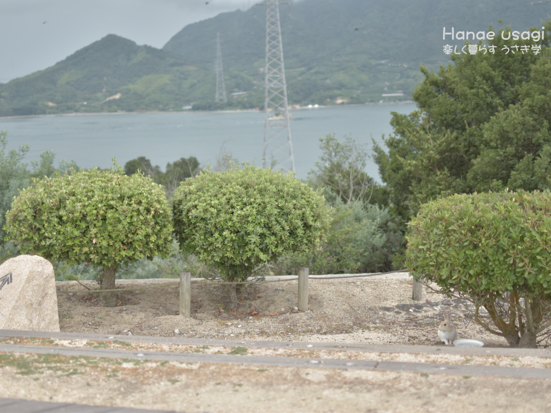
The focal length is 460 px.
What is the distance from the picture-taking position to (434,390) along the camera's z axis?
2.96 m

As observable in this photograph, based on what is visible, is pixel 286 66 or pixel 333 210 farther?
pixel 286 66

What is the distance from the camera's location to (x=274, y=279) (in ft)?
22.5

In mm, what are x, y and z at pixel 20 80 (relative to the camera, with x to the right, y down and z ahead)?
(-13515, -6661, 23942)

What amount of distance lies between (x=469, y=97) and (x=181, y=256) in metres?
8.19

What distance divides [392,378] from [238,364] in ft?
3.64

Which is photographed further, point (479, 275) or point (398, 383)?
point (479, 275)

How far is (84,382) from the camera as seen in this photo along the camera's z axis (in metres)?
3.10

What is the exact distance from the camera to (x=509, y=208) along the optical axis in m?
4.33

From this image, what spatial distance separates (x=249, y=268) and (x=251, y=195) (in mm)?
1115

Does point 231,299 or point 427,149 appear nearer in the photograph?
point 231,299

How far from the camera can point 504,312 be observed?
525cm

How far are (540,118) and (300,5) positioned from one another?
51603 millimetres

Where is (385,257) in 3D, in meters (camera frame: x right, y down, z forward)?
(2.81, 1.30, 11.75)

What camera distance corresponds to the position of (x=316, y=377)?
319 cm

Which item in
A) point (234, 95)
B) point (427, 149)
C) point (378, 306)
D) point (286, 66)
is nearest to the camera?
point (378, 306)

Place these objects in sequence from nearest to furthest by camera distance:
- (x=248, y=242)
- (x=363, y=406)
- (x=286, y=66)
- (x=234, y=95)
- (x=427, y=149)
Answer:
1. (x=363, y=406)
2. (x=248, y=242)
3. (x=427, y=149)
4. (x=234, y=95)
5. (x=286, y=66)

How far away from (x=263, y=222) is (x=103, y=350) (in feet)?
7.54

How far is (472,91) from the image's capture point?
38.1 ft

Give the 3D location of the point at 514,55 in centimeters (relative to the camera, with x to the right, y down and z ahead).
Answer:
(597, -378, 1157)

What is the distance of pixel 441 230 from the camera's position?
4474mm

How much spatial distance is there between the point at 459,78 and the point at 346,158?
4210mm

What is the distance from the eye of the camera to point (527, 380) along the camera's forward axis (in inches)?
121
